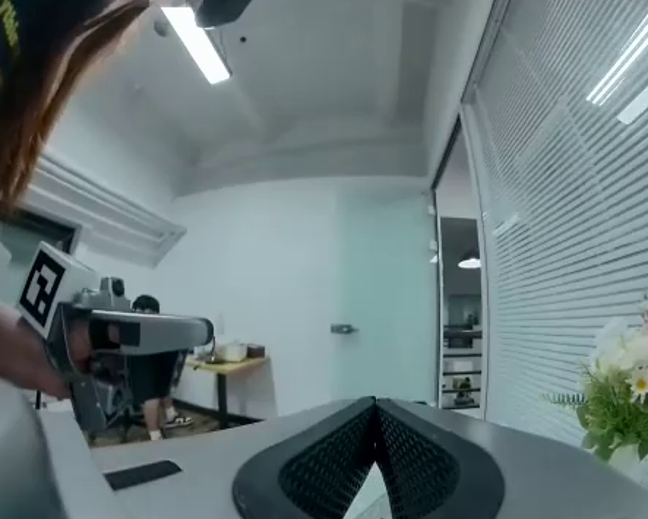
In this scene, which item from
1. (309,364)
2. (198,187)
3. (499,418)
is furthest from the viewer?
(198,187)

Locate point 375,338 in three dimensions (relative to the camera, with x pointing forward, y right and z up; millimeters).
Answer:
(1785, 428, -682)

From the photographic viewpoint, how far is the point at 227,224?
248.2 centimetres

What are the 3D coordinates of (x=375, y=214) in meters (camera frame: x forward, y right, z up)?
(2.031, 0.468, 0.434)

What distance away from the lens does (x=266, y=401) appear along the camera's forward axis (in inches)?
75.74

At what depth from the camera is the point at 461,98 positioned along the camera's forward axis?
3.405 ft

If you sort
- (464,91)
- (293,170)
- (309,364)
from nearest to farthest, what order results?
(464,91), (309,364), (293,170)

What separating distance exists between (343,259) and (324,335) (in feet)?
2.326

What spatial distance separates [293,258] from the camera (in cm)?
215.1

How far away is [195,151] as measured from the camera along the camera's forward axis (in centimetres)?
311.8

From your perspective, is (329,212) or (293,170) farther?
(293,170)

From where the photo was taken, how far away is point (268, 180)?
2.588m

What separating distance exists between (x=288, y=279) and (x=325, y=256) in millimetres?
412

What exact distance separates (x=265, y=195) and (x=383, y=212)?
128.1 centimetres

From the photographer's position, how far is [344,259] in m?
2.009

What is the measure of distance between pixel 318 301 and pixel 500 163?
1.703 metres

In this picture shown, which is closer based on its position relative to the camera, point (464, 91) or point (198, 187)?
point (464, 91)

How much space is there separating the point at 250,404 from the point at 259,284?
121.0 cm

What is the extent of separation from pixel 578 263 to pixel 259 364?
7.728 ft

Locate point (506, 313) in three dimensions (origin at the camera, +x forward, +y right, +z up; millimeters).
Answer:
(625, 675, -190)

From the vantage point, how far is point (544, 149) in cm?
44.5

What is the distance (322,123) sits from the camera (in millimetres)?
2632

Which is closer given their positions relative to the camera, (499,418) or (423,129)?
(499,418)
